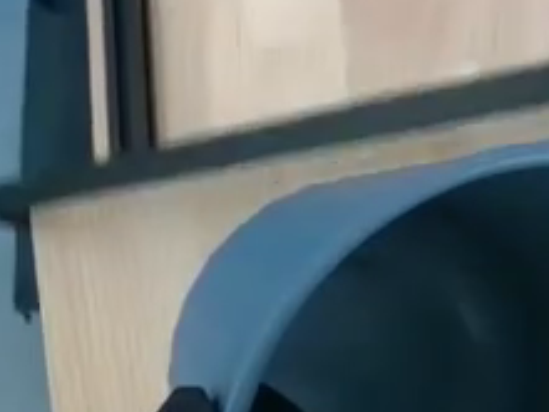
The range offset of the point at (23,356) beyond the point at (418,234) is 1159 mm.
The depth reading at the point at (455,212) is 156 mm.
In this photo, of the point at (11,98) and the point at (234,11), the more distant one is the point at (11,98).
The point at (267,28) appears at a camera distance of 427 mm.
